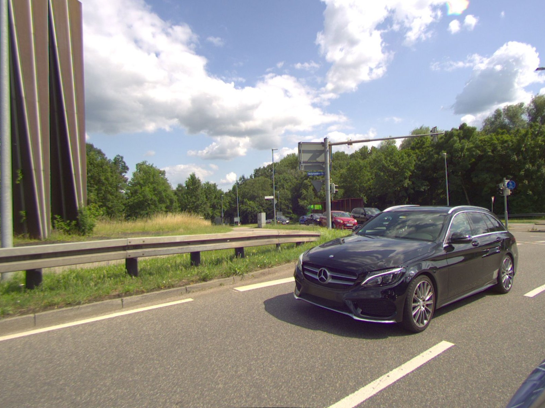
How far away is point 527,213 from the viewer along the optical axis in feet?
134

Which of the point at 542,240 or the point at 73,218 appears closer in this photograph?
the point at 542,240

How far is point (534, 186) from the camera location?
41.1 m

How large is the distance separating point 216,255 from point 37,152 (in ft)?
37.6

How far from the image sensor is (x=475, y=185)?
4997 cm

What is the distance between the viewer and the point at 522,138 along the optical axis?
40.9 m

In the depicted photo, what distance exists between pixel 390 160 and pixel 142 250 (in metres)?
51.0

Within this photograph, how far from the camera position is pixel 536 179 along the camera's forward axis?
1600 inches

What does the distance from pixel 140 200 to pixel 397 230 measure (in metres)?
66.4

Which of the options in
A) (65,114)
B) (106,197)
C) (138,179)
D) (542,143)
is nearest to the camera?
(65,114)

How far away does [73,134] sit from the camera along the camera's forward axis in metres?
16.7

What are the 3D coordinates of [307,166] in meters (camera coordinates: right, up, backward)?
(2.15, 2.20, -20.59)

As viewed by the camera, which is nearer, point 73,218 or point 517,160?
point 73,218

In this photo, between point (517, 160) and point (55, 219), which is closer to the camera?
point (55, 219)

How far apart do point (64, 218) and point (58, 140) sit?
12.2 ft

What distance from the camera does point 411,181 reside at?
155ft

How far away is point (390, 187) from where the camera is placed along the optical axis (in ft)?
170

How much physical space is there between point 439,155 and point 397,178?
6175 mm

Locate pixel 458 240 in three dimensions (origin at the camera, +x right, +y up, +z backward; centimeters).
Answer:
(255, -48, -460)

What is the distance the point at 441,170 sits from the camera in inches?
1829

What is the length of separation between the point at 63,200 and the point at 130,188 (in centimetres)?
5466

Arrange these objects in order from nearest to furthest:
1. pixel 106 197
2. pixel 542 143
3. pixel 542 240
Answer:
pixel 542 240, pixel 542 143, pixel 106 197

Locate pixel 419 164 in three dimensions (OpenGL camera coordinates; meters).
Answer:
(21.14, 5.48, -48.34)
